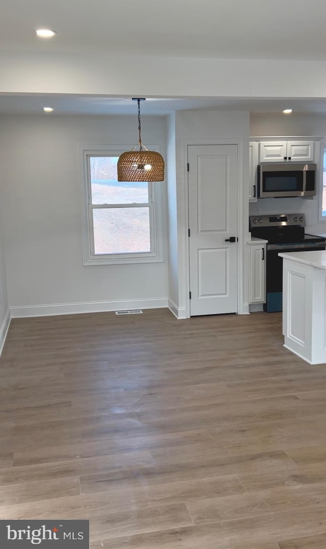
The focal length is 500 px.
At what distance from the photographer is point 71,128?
6.02 metres

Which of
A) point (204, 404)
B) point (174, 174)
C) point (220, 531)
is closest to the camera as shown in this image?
point (220, 531)

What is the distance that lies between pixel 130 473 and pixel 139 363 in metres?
1.79

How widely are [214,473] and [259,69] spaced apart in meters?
3.03

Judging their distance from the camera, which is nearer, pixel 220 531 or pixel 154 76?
pixel 220 531

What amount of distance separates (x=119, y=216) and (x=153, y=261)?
72 centimetres

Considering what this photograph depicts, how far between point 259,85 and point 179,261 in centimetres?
247

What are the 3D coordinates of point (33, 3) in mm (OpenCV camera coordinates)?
(-687, -1435, 2627)

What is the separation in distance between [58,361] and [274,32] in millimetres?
3241

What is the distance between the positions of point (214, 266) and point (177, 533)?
4045 mm

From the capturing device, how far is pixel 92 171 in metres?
6.20

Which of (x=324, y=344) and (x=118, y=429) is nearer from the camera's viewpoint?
(x=118, y=429)

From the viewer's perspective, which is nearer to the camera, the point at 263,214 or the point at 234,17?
the point at 234,17

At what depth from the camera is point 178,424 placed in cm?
332

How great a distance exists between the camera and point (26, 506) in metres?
2.46

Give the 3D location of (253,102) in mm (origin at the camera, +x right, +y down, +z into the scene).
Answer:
(955, -1806, 5207)

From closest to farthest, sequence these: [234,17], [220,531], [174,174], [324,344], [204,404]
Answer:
[220,531]
[234,17]
[204,404]
[324,344]
[174,174]

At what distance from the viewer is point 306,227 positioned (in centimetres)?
689

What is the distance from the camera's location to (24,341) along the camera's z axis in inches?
206

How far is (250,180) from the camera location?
6211 millimetres

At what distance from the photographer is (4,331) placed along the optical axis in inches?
214

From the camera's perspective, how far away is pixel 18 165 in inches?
235

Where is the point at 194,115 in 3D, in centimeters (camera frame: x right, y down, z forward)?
(37, -183, 570)
